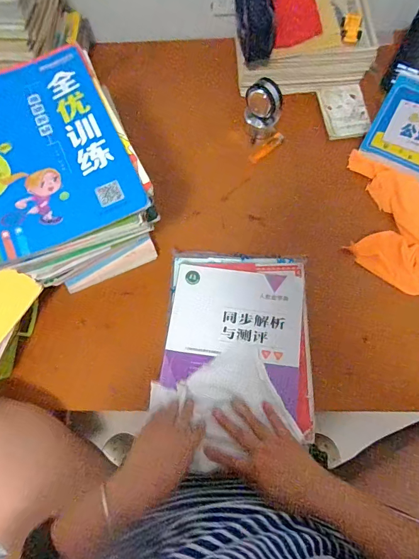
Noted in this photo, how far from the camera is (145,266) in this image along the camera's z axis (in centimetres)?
64.4

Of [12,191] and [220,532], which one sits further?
[12,191]

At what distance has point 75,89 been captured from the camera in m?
0.48

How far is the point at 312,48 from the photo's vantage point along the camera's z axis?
66.4cm

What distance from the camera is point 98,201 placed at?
42.2 centimetres

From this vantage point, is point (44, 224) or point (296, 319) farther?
point (296, 319)

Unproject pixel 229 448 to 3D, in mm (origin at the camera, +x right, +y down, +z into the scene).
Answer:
(27, 233, 484)

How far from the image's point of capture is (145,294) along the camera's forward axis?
2.080ft

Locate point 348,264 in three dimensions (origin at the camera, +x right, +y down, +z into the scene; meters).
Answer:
(0.248, -0.027, 0.625)

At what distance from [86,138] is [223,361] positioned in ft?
1.22

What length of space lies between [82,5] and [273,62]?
0.44 metres

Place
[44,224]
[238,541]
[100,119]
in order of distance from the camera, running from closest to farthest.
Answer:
1. [238,541]
2. [44,224]
3. [100,119]

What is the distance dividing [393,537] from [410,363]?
270 mm

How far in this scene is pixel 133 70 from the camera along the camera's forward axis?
75.3 cm

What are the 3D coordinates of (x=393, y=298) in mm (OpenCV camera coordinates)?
(311, 32, 591)

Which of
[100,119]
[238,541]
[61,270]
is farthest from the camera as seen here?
[61,270]

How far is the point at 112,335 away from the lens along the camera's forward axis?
2.036 ft

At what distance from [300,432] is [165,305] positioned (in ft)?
0.97

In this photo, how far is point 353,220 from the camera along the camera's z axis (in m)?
0.64

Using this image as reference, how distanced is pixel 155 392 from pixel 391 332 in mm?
395

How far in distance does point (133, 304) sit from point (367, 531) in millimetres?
459

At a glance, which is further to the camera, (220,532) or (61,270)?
(61,270)

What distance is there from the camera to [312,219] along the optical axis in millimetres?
654
